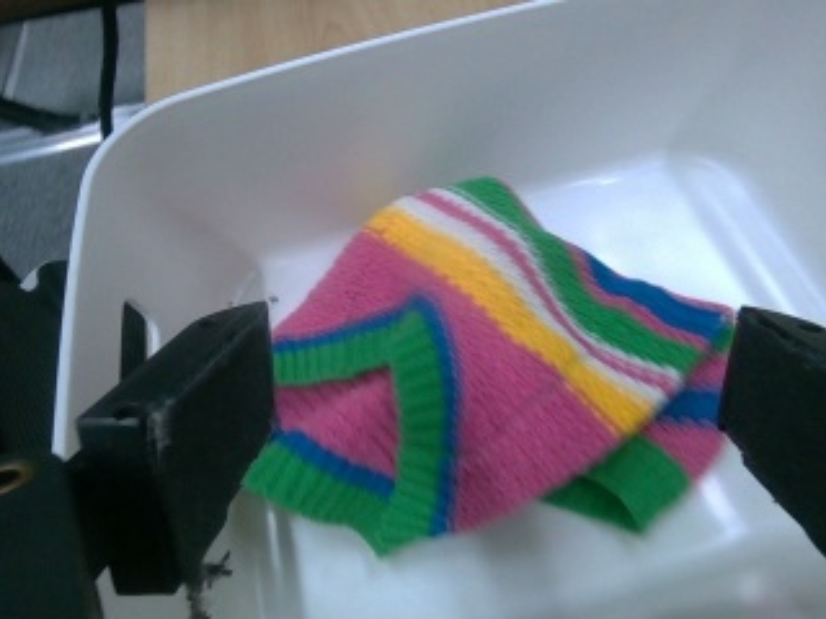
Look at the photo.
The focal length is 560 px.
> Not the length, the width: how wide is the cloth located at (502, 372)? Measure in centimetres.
16.5 centimetres
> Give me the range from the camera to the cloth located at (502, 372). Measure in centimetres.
18.4 centimetres
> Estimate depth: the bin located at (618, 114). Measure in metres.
0.260 metres
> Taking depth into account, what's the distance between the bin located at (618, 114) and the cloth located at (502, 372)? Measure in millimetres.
149 millimetres
